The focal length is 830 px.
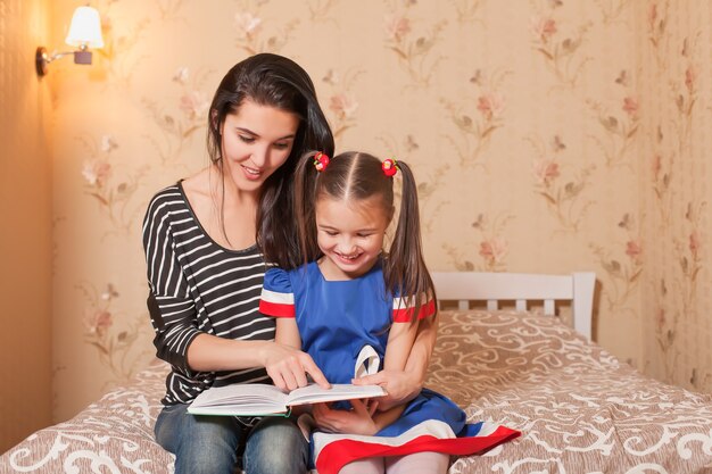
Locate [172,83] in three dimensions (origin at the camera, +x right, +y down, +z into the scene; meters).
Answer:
(-0.65, -0.54, 2.95)

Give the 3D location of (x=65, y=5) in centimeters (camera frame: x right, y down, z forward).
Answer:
(-102, -81, 291)

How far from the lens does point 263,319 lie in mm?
1720

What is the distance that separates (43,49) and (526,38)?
168cm

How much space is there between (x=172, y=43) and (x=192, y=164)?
0.43 m

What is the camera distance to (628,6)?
9.83 feet

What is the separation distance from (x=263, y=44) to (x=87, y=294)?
3.59 ft

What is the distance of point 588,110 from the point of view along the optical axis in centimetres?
302

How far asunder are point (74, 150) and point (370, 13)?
3.80ft

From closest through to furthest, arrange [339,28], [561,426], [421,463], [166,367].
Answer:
[421,463], [561,426], [166,367], [339,28]

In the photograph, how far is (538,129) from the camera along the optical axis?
9.87 feet

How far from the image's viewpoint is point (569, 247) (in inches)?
120

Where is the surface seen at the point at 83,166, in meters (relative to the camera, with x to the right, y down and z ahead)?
(-0.97, -0.25, 2.96)

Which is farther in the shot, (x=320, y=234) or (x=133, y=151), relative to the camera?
(x=133, y=151)

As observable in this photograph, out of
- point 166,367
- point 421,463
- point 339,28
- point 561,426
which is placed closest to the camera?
point 421,463

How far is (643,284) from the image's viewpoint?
3.07m

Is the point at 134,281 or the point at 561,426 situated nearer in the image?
the point at 561,426

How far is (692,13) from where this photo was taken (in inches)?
103

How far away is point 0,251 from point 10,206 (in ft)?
0.54

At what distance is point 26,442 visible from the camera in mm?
1573

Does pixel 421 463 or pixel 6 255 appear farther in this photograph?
pixel 6 255

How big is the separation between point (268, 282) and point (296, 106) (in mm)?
358

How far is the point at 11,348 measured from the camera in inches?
103
